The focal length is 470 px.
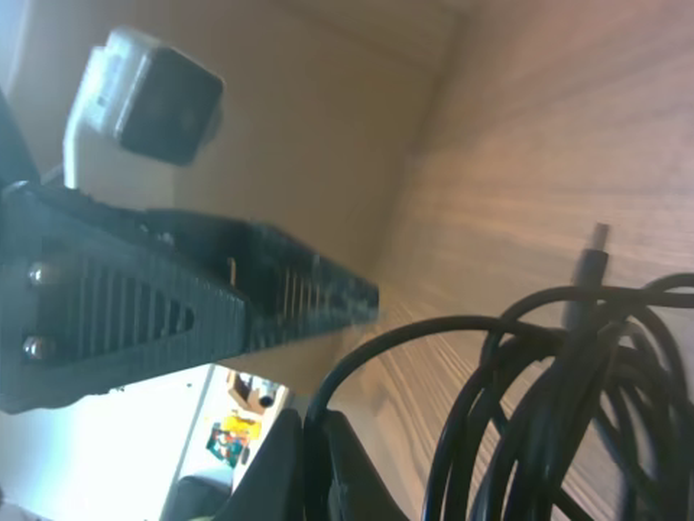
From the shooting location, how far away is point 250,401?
84.36 inches

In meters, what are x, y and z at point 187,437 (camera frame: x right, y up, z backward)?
(-0.872, -0.965, -2.496)

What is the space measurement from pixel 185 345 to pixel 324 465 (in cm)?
5.5

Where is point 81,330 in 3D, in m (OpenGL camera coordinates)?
(-0.071, -0.019, -0.121)

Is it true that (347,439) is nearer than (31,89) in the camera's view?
Yes

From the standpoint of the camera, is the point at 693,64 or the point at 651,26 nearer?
the point at 693,64

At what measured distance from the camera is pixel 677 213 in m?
0.28

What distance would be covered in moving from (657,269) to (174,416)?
2595 millimetres

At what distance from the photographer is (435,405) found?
0.48 meters

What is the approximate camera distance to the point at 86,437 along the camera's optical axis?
2.41 m

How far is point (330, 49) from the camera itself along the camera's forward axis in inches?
33.51

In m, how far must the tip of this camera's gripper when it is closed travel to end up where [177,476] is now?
2.84

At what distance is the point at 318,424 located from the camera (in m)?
0.08

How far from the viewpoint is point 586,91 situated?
1.334 feet

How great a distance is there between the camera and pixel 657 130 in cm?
31.6

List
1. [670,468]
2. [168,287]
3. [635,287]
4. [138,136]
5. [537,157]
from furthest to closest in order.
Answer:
1. [537,157]
2. [635,287]
3. [670,468]
4. [138,136]
5. [168,287]

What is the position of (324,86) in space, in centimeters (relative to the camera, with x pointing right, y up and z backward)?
(-4.2, 32.1, -85.9)

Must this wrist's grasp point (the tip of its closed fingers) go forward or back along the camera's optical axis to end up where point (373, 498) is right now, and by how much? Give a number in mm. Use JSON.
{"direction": "back", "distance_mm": 35}

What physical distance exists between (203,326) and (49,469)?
297.2cm

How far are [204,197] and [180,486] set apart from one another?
7.342ft

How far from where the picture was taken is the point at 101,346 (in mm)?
119

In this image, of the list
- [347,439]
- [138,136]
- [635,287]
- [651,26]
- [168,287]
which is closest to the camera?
[347,439]

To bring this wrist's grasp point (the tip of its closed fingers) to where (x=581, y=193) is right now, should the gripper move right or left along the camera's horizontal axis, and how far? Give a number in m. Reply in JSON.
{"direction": "right", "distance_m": 0.185}

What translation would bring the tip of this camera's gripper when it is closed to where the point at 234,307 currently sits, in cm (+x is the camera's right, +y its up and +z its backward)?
(-2.0, 2.3, -1.6)

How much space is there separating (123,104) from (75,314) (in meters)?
0.09

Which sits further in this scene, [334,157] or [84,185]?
[334,157]

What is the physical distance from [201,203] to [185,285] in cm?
78.6
